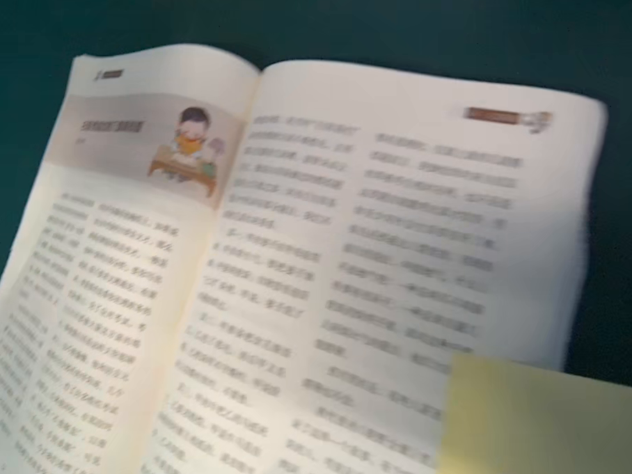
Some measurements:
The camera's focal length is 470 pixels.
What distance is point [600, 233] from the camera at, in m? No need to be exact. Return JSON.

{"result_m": 0.21}

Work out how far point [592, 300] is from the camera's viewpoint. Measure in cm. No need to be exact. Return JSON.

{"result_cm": 20}

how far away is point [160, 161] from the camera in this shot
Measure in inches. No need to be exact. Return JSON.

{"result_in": 11}

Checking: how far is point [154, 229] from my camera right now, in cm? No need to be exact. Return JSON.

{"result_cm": 26}

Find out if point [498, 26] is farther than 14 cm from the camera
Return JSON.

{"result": true}

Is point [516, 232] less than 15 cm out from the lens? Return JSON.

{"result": false}

